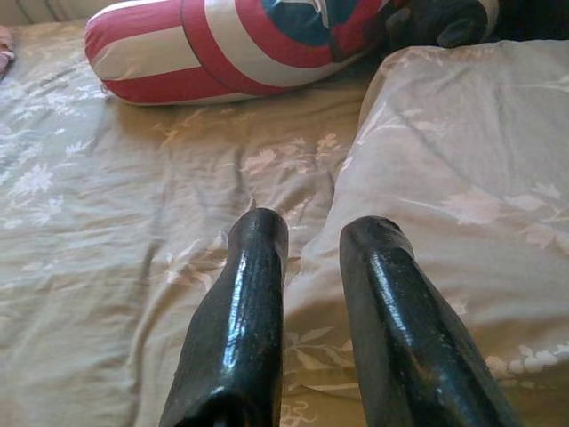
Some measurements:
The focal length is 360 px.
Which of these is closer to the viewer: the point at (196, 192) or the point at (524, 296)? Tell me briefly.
I'd say the point at (524, 296).

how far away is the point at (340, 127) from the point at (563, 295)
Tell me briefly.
That's roughly 46.6 centimetres.

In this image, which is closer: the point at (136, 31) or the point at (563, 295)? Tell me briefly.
It's the point at (563, 295).

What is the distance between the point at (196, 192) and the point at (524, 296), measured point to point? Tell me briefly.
~46.4 centimetres

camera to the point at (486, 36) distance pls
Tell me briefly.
Estimated at 63.7 centimetres.

